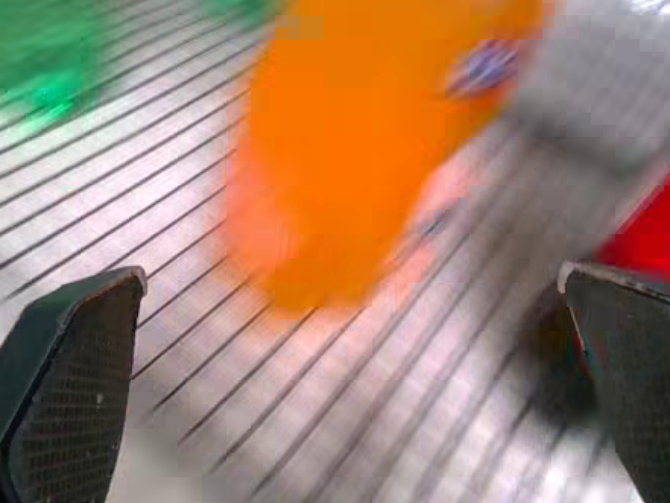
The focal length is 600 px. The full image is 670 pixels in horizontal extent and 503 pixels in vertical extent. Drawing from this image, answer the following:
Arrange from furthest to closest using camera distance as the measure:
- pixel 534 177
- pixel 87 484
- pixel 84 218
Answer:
pixel 534 177
pixel 84 218
pixel 87 484

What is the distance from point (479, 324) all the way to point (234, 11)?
21.6 centimetres

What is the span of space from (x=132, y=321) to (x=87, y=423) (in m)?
0.024

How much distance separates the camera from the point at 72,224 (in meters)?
0.214

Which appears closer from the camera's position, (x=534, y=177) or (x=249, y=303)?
(x=249, y=303)

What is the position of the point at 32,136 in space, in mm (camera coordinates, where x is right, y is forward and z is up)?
(-127, 240, 49)

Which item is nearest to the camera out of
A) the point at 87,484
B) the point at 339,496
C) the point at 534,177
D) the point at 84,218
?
the point at 87,484

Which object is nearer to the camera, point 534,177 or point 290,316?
point 290,316

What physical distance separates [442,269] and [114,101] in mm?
166

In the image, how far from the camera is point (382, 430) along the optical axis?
19.1 cm

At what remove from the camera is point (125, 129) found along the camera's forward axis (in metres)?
0.259

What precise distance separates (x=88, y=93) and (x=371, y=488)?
0.204 meters

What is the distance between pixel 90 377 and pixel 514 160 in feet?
0.926

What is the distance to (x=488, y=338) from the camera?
231 mm

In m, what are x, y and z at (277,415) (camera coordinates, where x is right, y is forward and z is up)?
(-0.018, 0.184, -0.050)

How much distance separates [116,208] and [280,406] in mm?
101

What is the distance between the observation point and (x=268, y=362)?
196 millimetres

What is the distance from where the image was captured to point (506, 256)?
0.882ft

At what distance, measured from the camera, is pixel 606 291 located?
0.095 m

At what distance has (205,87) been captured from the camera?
0.297 metres

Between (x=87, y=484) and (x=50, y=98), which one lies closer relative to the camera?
(x=87, y=484)

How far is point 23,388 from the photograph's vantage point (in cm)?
5.9

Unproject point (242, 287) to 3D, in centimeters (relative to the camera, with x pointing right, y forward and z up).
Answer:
(-3.3, 21.5, -1.3)
